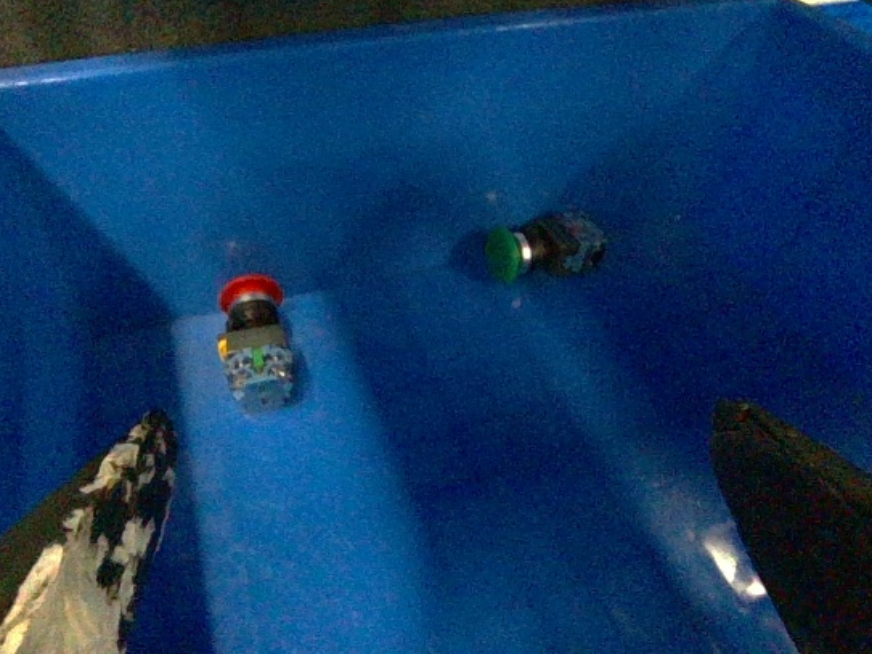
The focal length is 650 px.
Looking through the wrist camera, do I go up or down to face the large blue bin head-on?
Down.

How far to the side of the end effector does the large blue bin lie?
Right 3.9 cm.

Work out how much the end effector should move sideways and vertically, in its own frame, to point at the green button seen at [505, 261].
Right 6.5 cm; down 13.2 cm.

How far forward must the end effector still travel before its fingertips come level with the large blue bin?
16.2 cm.

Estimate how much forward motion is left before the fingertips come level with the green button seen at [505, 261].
29.2 cm.

